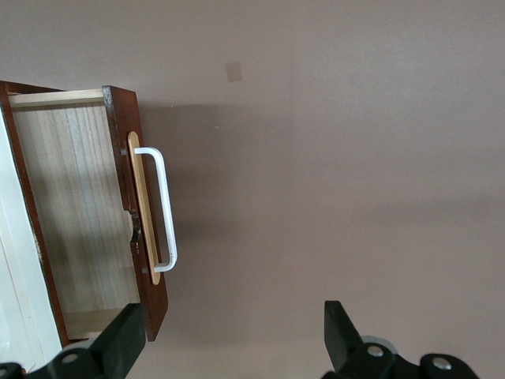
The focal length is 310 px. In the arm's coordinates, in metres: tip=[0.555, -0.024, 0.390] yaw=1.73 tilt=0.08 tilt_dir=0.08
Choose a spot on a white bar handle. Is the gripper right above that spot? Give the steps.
White bar handle: pixel (160, 268)
Where the gripper would land: (247, 169)
Gap right in the image ≈ -0.120 m
Gap up in the image ≈ -0.109 m
Image right, in the arm's axes = (cos(yaw), sin(yaw)) = (cos(1.73), sin(1.73)) = (-0.159, 0.987)
Image up, in the arm's axes = (-sin(yaw), cos(yaw)) = (-0.987, -0.159)
Move = gap right × image right + gap up × image up = -0.120 × (-0.159, 0.987) + (-0.109) × (-0.987, -0.159) = (0.127, -0.101) m
New position = tip + move = (0.555, -0.024) + (0.127, -0.101) = (0.682, -0.125) m
Distance to move = √(0.127² + (-0.101)²) = 0.162 m
Lined up (within 0.02 m)? 0.162 ≥ 0.02, so no
